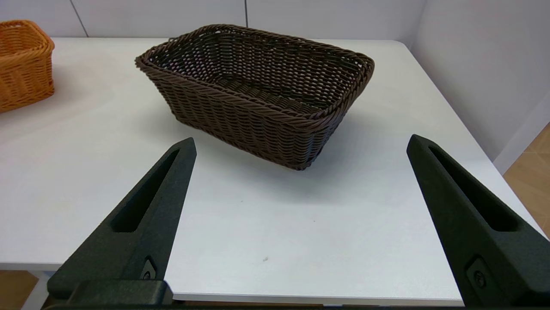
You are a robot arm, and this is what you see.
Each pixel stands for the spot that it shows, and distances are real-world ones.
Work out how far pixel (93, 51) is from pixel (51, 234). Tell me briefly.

Around 20.5 in.

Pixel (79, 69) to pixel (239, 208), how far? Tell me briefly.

Somewhere around 20.2 in.

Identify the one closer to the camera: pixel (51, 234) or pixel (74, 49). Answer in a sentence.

Pretty sure it's pixel (51, 234).

